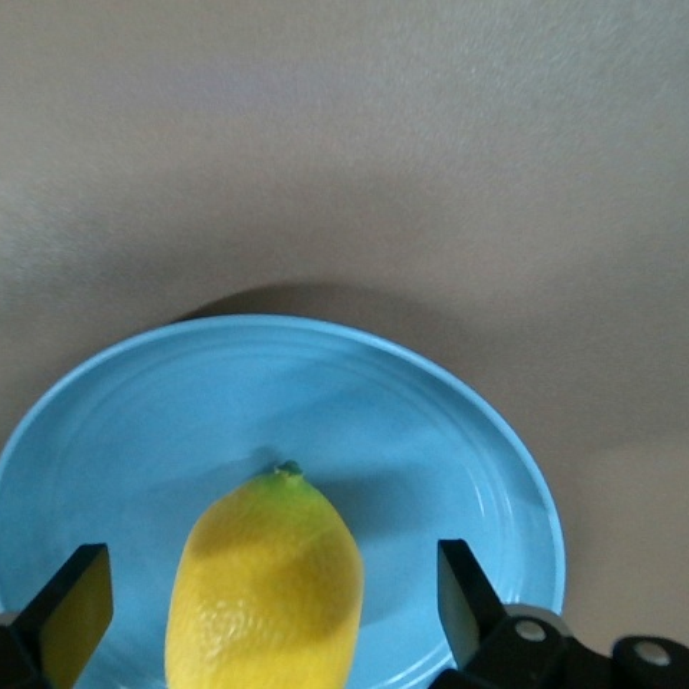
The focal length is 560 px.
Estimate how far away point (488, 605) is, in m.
0.12
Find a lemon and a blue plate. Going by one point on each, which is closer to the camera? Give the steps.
Lemon: pixel (269, 582), depth: about 15.8 cm
Blue plate: pixel (185, 409), depth: about 19.6 cm
Comparison: 15.8 < 19.6
Closer: lemon
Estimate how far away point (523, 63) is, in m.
0.16
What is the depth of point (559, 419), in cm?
19.7
